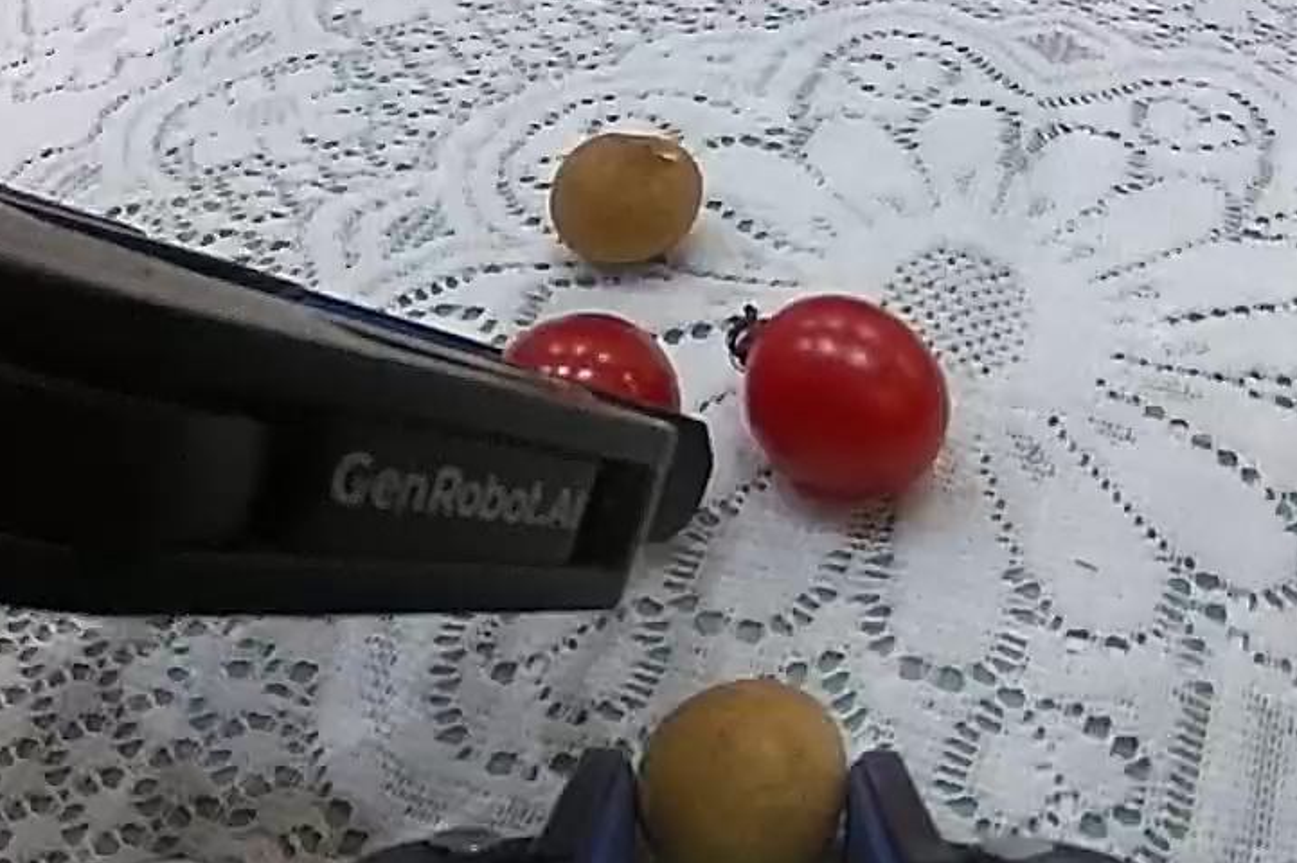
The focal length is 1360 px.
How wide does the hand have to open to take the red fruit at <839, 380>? 2.9 cm wide.
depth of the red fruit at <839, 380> 19.6 cm.
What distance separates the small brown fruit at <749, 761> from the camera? About 14.2 cm.
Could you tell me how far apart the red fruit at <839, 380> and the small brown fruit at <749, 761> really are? Straight line: 7.0 cm.
